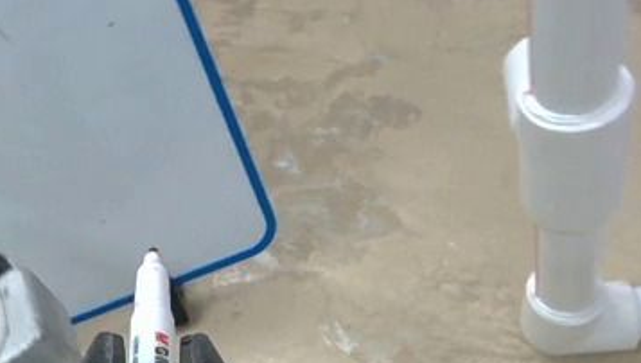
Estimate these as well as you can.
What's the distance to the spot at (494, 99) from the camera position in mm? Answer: The spot at (494, 99) appears at a camera distance of 520 mm.
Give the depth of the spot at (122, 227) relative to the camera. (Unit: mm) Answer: The distance between the lens and the spot at (122, 227) is 425 mm.
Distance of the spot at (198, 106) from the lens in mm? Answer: By my estimate, the spot at (198, 106) is 400 mm from the camera.
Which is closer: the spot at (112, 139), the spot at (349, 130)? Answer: Of the spot at (112, 139) and the spot at (349, 130), the lower depth value goes to the spot at (112, 139).
